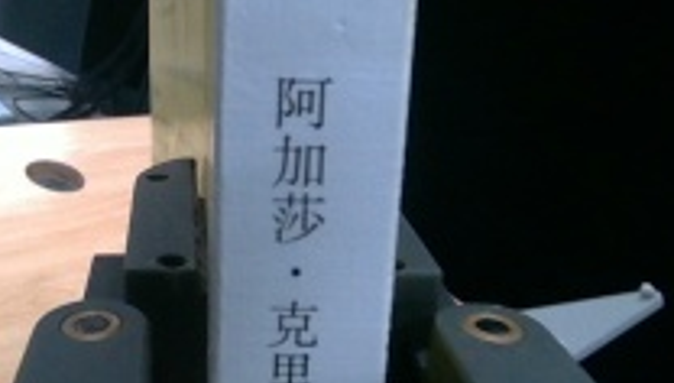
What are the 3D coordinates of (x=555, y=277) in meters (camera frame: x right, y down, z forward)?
(0.378, 0.155, 1.325)

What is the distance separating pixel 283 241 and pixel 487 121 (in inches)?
53.89

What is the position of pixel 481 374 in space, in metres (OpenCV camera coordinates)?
(0.014, 0.018, 0.072)

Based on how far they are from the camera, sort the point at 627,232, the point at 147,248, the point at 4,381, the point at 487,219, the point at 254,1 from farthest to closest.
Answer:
the point at 487,219
the point at 627,232
the point at 4,381
the point at 147,248
the point at 254,1

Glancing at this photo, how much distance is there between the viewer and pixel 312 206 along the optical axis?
0.228 ft

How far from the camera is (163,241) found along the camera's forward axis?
0.286 ft

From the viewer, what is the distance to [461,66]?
1.424m

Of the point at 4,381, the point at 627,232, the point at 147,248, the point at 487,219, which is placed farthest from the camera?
the point at 487,219

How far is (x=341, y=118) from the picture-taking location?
0.068m

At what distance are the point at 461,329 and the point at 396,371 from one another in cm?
1.1

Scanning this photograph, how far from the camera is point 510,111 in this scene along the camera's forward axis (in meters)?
1.371

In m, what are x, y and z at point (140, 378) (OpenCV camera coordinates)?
(-0.019, 0.018, 0.065)

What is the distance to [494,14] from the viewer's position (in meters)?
1.369

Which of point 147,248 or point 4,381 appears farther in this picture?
point 4,381

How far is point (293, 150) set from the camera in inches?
2.68

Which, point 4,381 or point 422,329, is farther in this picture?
point 4,381

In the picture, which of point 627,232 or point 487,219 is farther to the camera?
point 487,219

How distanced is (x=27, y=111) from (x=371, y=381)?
210.0 centimetres

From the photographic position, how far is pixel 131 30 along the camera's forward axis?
189.4 centimetres

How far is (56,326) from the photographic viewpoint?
7.2 cm

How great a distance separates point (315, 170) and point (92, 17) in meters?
1.962

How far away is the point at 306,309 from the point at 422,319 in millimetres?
20

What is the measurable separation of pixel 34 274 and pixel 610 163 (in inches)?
41.79
